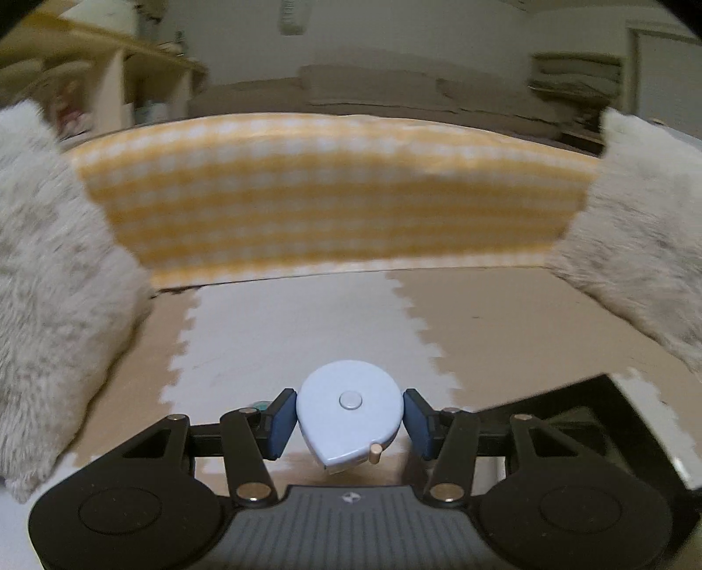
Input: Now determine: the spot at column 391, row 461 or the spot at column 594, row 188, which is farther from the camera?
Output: The spot at column 594, row 188
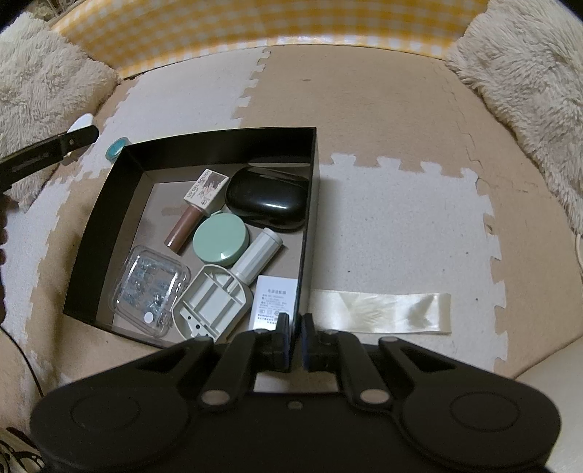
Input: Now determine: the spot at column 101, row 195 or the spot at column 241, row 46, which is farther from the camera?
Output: The spot at column 241, row 46
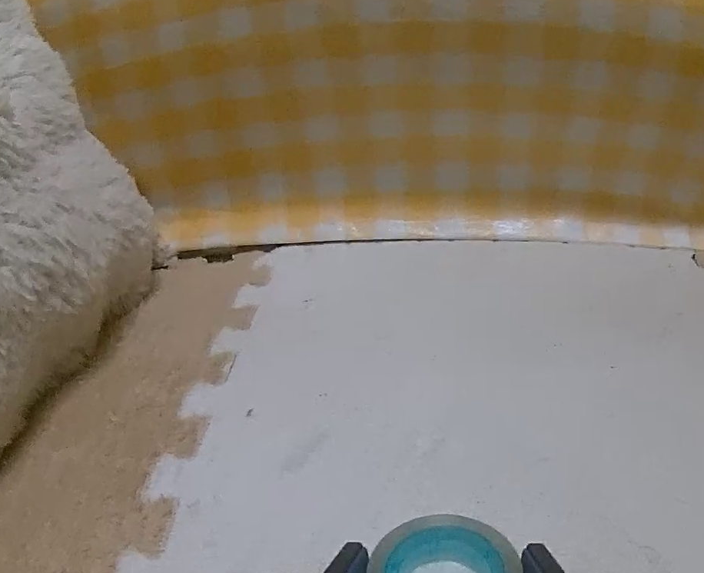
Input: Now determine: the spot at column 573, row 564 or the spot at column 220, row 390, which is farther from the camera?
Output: The spot at column 220, row 390
